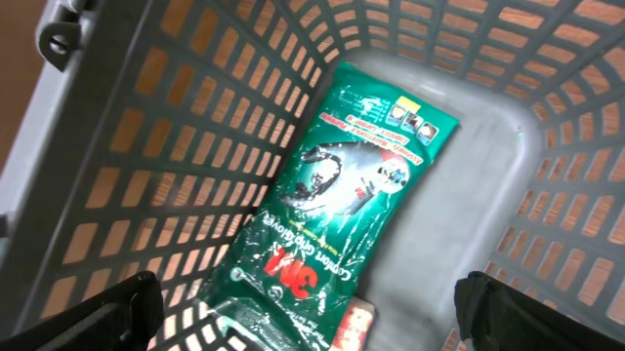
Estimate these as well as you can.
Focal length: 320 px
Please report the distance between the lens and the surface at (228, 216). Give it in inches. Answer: Its depth is about 12.3 in.
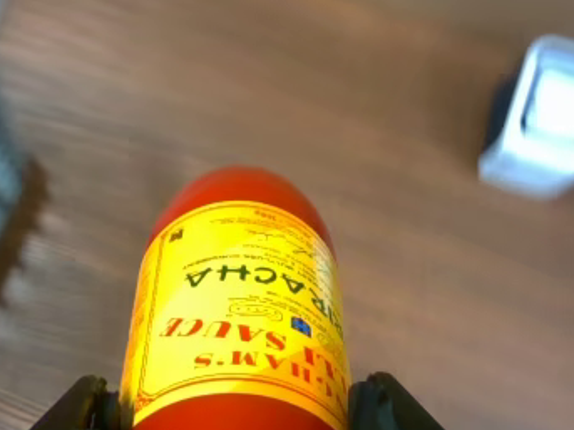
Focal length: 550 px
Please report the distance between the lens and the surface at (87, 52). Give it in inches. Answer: Its depth is about 21.8 in.
